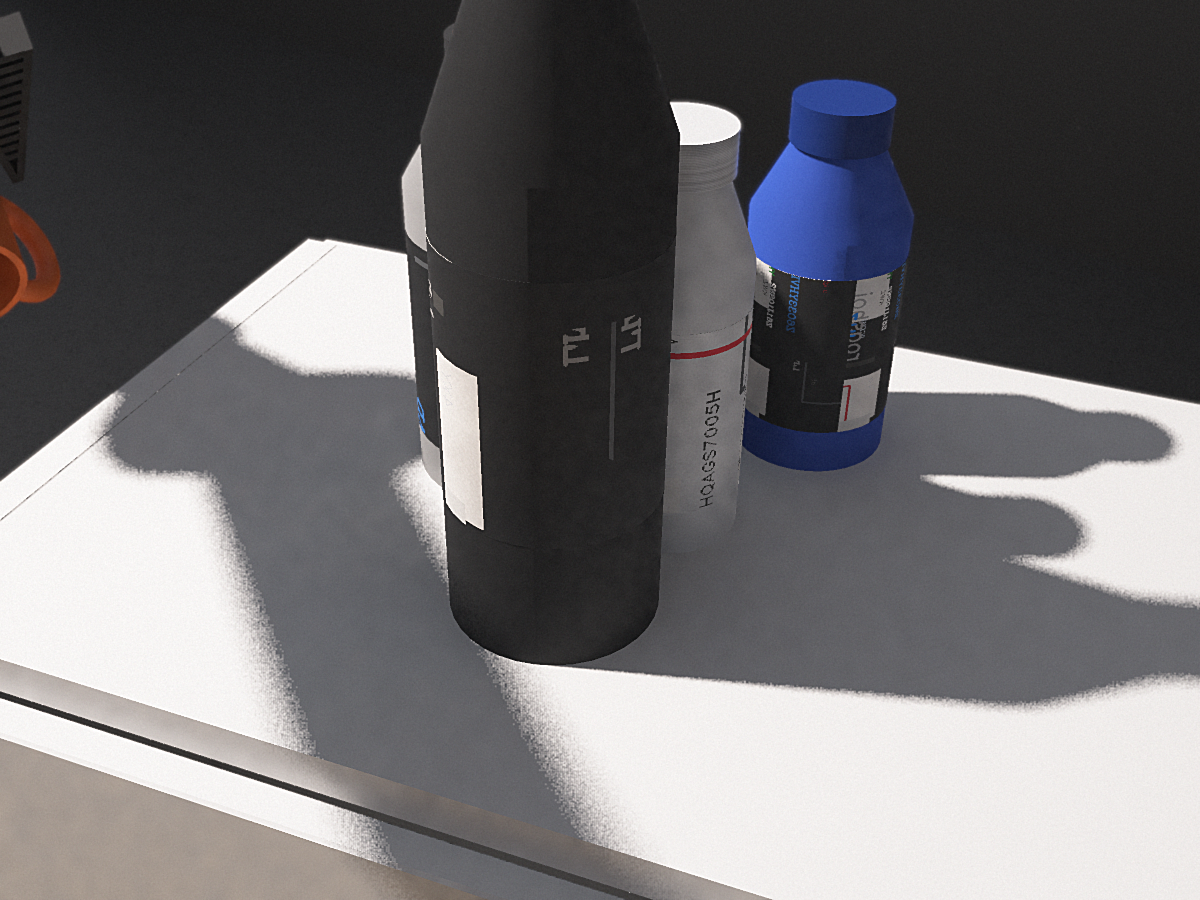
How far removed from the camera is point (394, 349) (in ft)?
1.68

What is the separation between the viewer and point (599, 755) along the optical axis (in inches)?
13.68

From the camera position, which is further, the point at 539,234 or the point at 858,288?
the point at 858,288

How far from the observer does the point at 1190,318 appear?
284.7 cm

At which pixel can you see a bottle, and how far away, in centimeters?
[826, 281], 41.2 centimeters

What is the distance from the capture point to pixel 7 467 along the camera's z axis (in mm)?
2363

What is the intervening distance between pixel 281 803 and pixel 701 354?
160 mm

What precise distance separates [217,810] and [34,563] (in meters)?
0.10

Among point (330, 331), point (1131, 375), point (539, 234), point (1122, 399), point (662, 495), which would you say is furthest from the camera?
point (1131, 375)

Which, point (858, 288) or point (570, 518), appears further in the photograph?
point (858, 288)

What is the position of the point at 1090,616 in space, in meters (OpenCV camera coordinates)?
(0.139, 0.047, 0.393)

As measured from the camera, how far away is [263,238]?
3.10 m

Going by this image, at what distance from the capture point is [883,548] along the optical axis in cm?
41.8

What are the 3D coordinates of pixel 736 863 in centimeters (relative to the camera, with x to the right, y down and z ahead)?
(3.1, 9.5, 32.0)

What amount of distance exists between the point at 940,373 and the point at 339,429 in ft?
0.70

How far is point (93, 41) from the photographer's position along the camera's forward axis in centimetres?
419.9

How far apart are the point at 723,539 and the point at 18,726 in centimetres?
20.5

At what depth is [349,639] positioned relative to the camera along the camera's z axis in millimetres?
382
